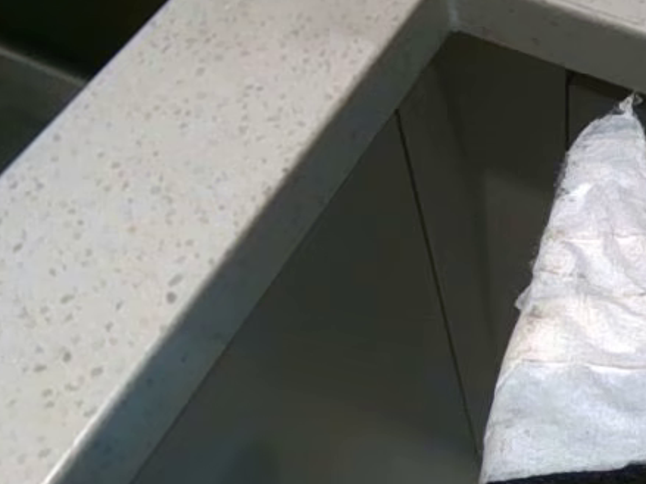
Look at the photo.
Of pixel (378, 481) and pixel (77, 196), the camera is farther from pixel (378, 481).
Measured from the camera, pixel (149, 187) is 388 mm away.
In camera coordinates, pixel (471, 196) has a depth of 613 mm.
